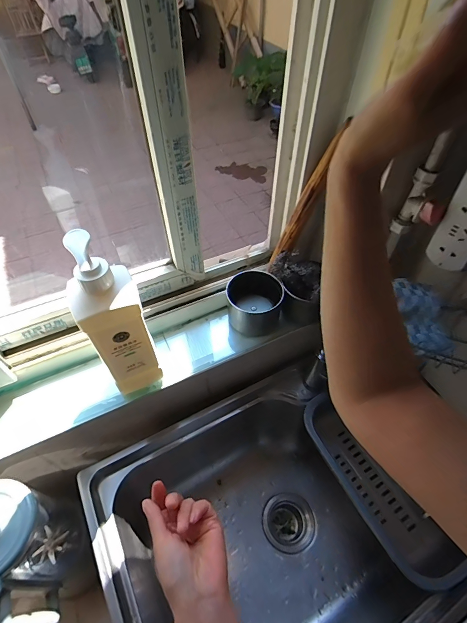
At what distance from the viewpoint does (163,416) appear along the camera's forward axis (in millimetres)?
649

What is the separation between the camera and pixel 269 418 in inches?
31.60

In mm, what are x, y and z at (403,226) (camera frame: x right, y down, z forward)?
(256, -127, 502)

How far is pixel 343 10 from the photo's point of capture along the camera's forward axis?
379 mm

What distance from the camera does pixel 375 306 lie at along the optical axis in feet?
0.917

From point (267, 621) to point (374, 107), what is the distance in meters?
0.806

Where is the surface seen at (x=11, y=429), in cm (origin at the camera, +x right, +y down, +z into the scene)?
(-34.5, 18.2, 51.9)

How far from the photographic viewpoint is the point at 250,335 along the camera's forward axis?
2.038ft

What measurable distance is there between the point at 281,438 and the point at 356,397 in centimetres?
54.8

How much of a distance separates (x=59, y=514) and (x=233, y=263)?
0.566 m

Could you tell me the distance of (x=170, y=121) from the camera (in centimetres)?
42.8

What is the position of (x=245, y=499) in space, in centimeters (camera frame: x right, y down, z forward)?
(2.6, 41.2, 73.4)

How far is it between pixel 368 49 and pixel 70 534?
33.71 inches

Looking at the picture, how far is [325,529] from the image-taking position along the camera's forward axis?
2.284 ft

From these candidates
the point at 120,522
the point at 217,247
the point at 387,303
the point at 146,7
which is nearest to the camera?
the point at 387,303

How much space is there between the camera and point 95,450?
0.618 meters

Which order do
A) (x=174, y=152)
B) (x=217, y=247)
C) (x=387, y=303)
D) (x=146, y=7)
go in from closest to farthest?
(x=387, y=303) < (x=146, y=7) < (x=174, y=152) < (x=217, y=247)

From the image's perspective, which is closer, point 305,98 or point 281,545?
point 305,98

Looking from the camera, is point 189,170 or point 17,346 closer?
point 189,170

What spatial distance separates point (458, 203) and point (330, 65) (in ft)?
0.791

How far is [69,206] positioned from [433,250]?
0.590 metres

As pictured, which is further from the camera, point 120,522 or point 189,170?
point 120,522

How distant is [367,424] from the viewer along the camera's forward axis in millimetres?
283
